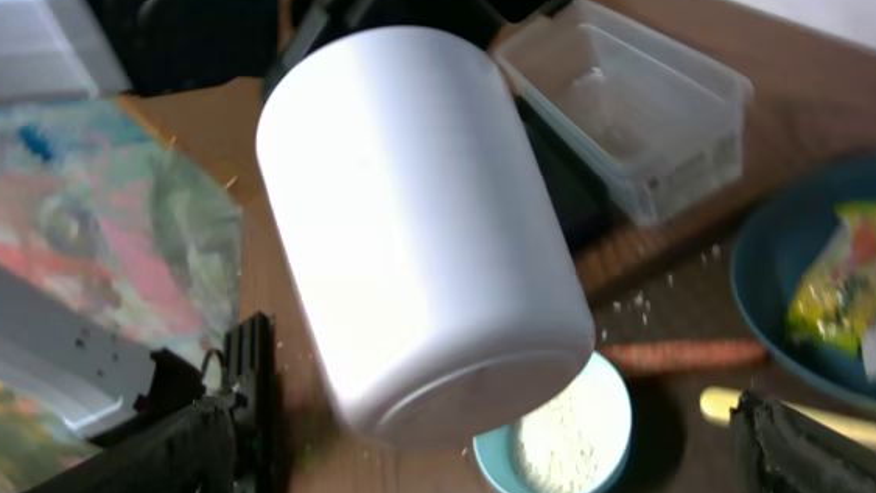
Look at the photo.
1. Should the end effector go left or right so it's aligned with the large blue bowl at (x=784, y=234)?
Right!
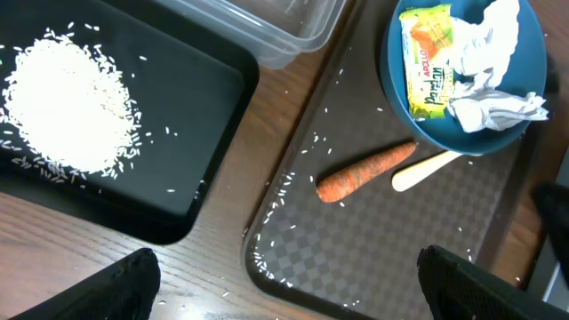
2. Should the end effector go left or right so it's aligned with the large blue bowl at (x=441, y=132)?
Right!
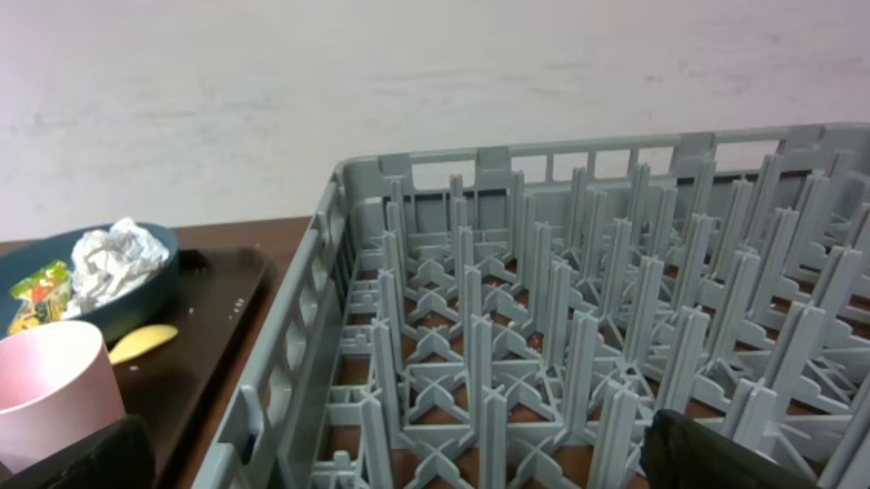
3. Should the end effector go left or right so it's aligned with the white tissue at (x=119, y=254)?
Left!
